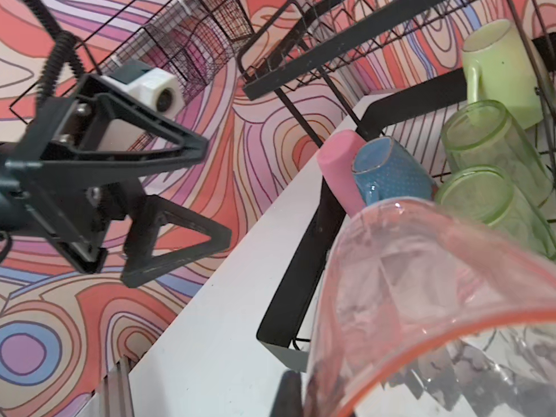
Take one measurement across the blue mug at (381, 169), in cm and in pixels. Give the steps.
True size ~ 7.2 cm
Edge pixels: (353, 172), (422, 166)
Size in pixels = sqrt((422 - 353)**2 + (172 - 166)**2) = 69 px
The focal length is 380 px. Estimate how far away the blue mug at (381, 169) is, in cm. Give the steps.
Depth = focal length * true size / size in pixels = 380 * 7.2 / 69 = 39.7 cm
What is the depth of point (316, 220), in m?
0.50
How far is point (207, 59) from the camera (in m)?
0.73
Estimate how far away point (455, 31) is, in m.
0.63
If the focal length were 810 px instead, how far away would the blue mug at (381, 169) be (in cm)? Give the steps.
Depth = focal length * true size / size in pixels = 810 * 7.2 / 69 = 84.5 cm
